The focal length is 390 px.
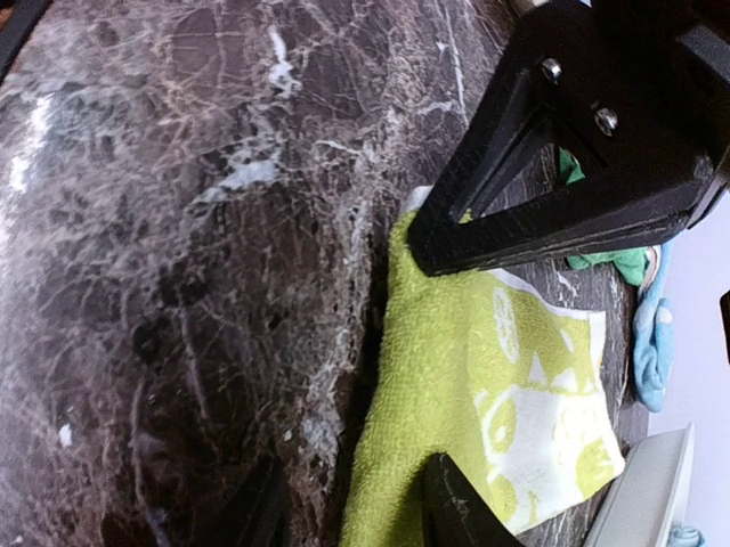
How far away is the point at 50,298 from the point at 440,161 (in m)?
0.162

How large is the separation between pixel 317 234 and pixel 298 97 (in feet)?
0.166

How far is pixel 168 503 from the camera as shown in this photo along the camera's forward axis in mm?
84

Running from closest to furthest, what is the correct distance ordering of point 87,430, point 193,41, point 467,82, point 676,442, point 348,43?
point 87,430
point 193,41
point 348,43
point 467,82
point 676,442

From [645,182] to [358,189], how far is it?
9.7 cm

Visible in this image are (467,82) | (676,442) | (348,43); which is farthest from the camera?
(676,442)

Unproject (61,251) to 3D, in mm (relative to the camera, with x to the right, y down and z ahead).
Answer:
(-72, -6, 78)

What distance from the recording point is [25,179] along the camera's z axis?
7.2 centimetres

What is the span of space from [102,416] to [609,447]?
0.895ft

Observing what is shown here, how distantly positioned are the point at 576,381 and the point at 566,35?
0.193 meters

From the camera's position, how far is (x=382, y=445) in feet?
0.326

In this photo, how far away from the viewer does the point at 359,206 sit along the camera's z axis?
0.140 metres

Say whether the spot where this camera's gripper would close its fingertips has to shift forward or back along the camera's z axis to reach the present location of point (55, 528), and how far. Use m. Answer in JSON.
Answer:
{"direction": "back", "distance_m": 0.030}

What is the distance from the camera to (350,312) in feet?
0.429

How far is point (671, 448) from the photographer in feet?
0.937

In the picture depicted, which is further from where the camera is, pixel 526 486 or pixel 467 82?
pixel 467 82

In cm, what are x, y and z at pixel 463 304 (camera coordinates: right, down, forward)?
(3.6, 1.0, 12.6)

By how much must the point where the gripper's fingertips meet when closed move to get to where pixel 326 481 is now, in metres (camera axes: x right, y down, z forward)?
(-0.009, 0.016, 0.022)

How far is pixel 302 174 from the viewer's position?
0.126 metres

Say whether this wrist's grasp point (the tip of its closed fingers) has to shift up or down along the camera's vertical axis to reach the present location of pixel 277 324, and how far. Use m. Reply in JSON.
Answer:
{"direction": "up", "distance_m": 0.037}

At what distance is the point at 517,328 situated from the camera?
0.170 meters

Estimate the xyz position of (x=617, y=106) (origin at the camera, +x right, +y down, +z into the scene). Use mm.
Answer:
(60, -39, 70)

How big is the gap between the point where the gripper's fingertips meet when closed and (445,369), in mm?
40

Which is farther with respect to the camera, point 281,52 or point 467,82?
point 467,82

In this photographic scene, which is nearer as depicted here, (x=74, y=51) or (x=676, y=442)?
(x=74, y=51)

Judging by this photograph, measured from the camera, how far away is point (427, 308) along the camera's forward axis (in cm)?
11.4

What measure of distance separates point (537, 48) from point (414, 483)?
121 millimetres
